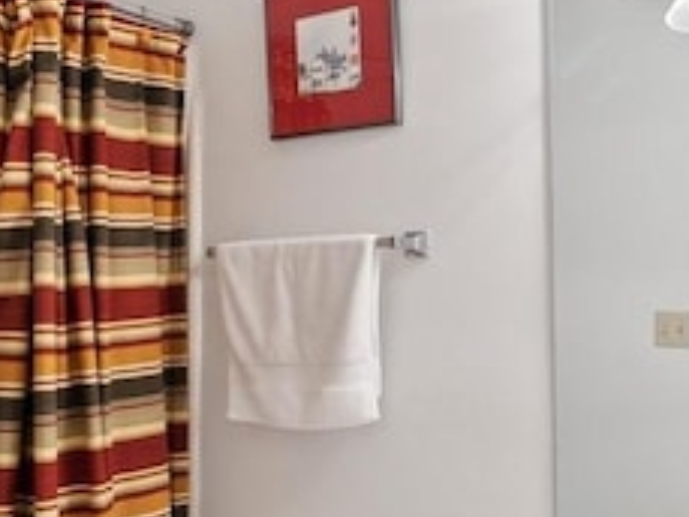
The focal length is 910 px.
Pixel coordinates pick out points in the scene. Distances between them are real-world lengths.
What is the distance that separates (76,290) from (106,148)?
0.27 meters

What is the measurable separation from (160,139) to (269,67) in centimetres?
25

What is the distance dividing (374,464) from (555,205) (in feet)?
1.78

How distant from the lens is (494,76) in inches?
61.4

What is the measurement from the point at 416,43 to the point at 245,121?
397 mm

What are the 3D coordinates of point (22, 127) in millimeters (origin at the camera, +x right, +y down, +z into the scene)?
(-562, -220, 1610)

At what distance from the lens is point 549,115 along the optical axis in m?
1.50

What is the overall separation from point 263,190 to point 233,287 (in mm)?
220

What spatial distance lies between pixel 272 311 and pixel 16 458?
52 centimetres

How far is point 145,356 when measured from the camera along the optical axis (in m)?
1.73

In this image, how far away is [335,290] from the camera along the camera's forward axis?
1.59 metres

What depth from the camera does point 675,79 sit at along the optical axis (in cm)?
141

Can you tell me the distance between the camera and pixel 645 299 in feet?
4.61

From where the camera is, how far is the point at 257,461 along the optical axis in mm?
1767

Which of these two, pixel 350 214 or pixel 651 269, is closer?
pixel 651 269

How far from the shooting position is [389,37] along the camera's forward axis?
1650 mm

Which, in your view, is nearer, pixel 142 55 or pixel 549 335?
pixel 549 335

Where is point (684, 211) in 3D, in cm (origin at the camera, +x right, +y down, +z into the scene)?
(49, -6, 139)

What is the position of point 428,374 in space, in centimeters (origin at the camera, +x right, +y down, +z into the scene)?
(14, 20, 157)

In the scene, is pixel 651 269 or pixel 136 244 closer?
pixel 651 269

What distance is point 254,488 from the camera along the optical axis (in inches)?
69.4
